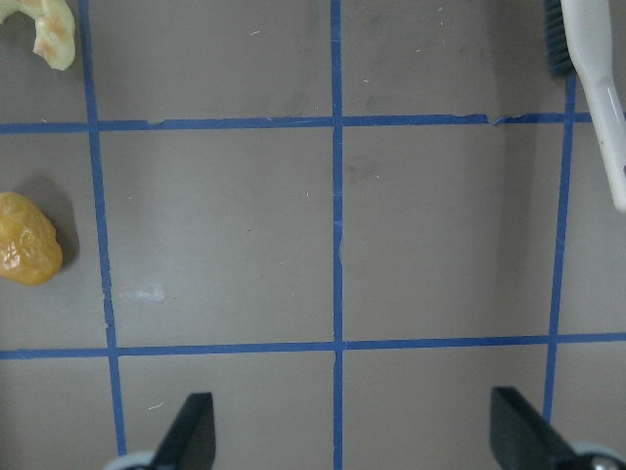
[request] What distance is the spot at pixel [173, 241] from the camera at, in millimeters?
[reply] ~472 mm
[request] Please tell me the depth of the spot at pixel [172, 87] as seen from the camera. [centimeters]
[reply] ~44.8 cm
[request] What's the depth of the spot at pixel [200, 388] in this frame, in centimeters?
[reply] ~49.9 cm
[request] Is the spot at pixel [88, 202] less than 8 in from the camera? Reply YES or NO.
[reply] NO
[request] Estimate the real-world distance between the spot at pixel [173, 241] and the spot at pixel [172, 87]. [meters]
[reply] ~0.154 m
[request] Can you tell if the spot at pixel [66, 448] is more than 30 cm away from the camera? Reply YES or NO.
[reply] YES
